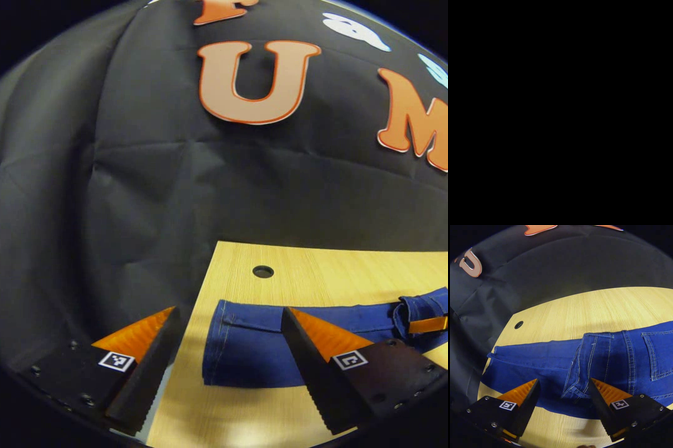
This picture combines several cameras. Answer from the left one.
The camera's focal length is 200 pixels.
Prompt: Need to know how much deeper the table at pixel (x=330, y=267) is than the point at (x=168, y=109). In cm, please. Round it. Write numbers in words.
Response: eight centimetres

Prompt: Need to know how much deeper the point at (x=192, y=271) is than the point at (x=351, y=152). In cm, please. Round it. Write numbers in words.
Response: twenty-three centimetres

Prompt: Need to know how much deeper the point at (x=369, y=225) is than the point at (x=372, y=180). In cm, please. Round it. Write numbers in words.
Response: seven centimetres

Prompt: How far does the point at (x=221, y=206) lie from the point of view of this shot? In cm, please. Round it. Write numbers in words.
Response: fifty-four centimetres

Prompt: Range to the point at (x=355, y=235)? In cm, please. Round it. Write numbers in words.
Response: fifty-five centimetres

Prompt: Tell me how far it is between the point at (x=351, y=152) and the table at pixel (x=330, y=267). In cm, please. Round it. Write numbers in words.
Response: thirty-seven centimetres

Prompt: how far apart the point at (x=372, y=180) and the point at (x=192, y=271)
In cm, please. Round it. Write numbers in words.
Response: sixty-six centimetres

